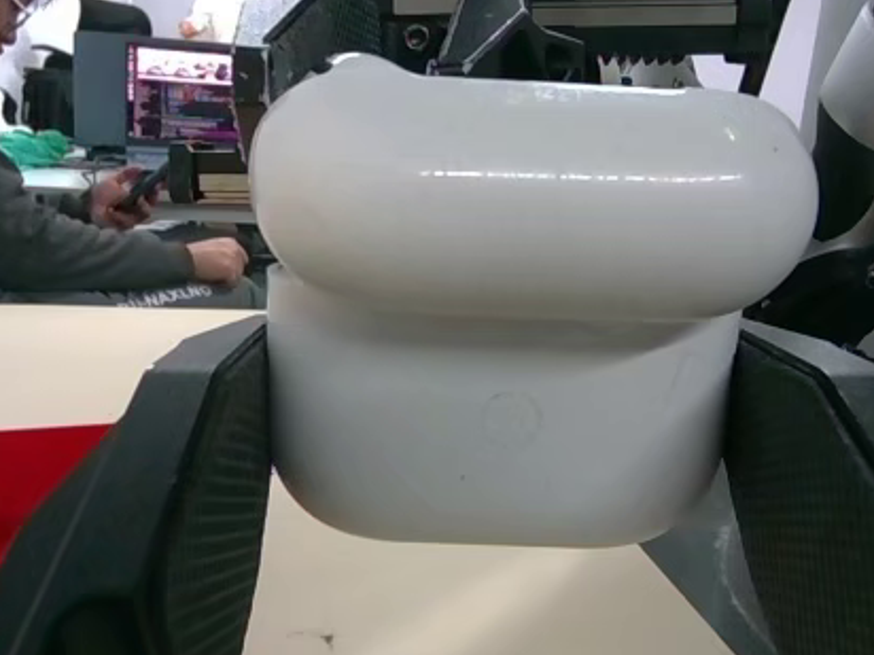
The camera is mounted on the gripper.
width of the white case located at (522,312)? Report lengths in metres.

0.050 metres

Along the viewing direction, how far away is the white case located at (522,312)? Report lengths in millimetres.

81 millimetres

